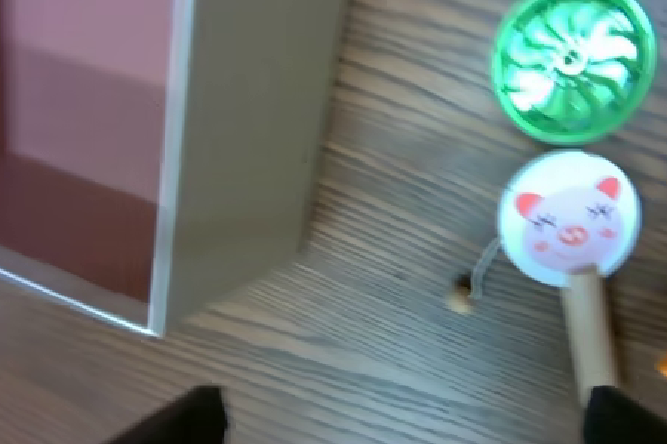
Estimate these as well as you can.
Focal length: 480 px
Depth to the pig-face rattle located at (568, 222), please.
6.7 inches.
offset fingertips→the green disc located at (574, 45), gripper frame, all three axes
Right by 2.2 inches / up by 2.5 inches / forward by 3.7 inches.
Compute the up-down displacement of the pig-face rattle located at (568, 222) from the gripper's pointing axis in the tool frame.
Up by 0.2 inches.
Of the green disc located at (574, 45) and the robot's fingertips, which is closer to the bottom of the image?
The robot's fingertips.
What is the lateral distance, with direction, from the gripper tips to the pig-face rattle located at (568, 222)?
Right by 2.4 inches.
